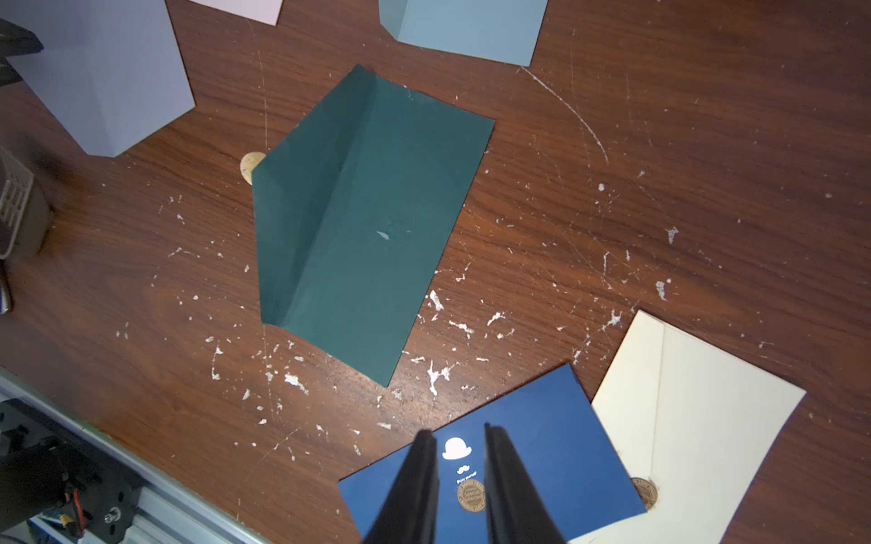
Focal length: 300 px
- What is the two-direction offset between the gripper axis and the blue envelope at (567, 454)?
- 3.6 inches right, 5.1 inches down
